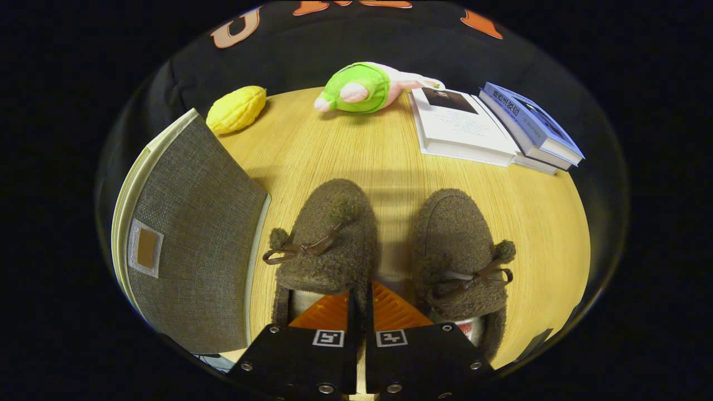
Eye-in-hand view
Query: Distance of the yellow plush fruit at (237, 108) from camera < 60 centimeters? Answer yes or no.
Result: Yes.
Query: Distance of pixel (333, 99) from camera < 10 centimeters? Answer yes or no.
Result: No.
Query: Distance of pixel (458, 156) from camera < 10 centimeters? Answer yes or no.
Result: No.
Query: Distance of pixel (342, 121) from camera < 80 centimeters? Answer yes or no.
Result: Yes.
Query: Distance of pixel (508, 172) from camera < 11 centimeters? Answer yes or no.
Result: No.
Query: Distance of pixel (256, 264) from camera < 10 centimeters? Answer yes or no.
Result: No.
